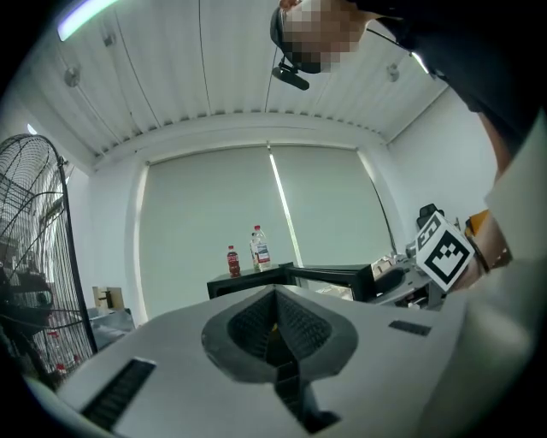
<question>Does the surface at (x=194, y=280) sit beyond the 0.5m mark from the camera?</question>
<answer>Yes.</answer>
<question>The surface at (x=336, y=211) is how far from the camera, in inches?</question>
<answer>Estimated at 61.7in.</answer>
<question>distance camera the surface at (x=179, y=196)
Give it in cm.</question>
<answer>Depth: 131.6cm.</answer>
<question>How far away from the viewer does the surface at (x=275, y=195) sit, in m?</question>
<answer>Roughly 1.494m.</answer>
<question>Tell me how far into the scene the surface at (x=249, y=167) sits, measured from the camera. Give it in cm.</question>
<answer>155.1cm, roughly.</answer>
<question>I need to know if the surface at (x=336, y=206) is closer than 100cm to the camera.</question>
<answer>No.</answer>
